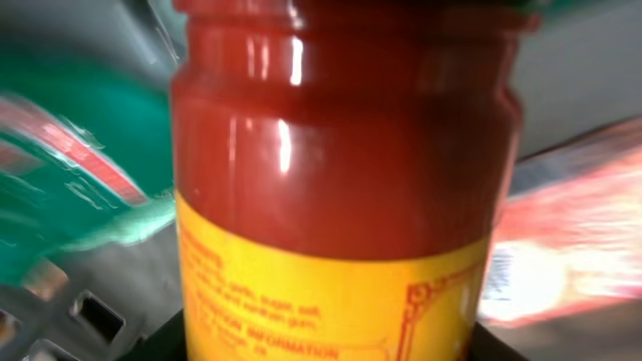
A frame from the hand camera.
<question>Where along the depth axis is the spot at column 131, row 29, counting from the camera? Use m.</question>
<answer>0.137 m or so.</answer>
<question>Nearer to camera: the spot at column 594, row 73, or the spot at column 292, row 334?</question>
<answer>The nearer one is the spot at column 292, row 334.</answer>
<question>Is the spot at column 532, row 272 less than 0.4 m from the camera? (yes/no)</question>
<answer>Yes</answer>
<question>Please give distance of the spot at column 129, row 280 from the spot at column 264, row 339. Use m.</question>
<answer>0.225 m or so.</answer>
<question>depth check: the spot at column 129, row 280 beyond the spot at column 264, row 339? (yes/no)</question>
<answer>Yes</answer>
<question>What's the camera depth reading for the spot at column 45, row 346? Use m.</question>
<answer>That's 0.265 m.</answer>
<question>what's the real distance the spot at column 131, row 29 to the spot at column 532, row 272
Use m.</question>
<answer>About 0.243 m.</answer>
